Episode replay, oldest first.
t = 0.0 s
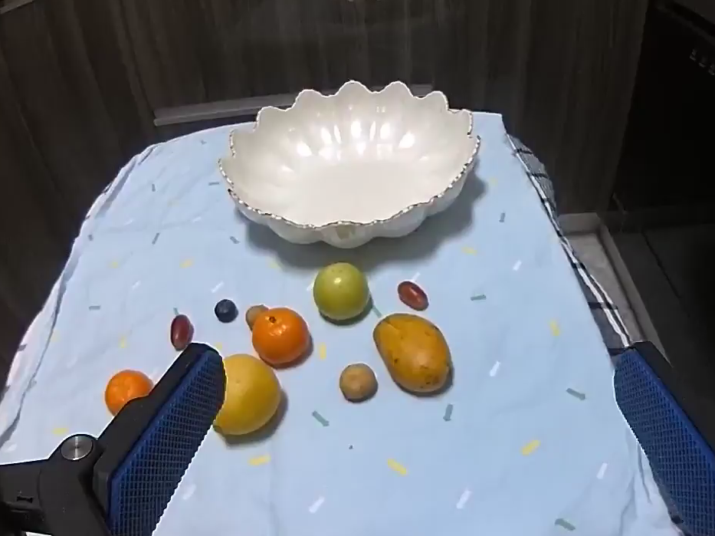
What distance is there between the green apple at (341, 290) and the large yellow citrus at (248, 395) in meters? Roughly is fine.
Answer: 0.12
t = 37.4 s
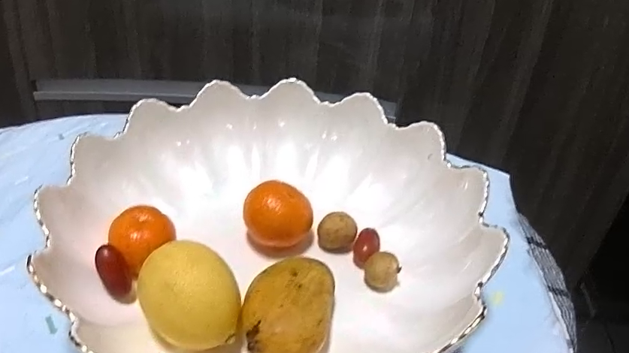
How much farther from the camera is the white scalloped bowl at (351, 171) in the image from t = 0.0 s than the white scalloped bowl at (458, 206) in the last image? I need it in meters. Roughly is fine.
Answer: 0.28
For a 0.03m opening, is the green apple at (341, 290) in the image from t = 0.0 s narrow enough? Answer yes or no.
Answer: no
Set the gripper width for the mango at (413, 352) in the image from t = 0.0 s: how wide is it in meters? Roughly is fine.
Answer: 0.05
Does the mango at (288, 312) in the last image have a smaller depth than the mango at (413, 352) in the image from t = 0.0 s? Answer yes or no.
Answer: yes
